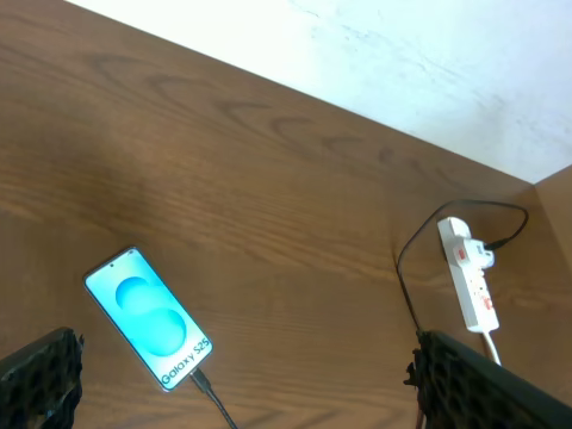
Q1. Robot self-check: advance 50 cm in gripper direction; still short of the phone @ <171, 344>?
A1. no

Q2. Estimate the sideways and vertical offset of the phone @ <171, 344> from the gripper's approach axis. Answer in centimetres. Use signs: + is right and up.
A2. [-8.0, -22.8]

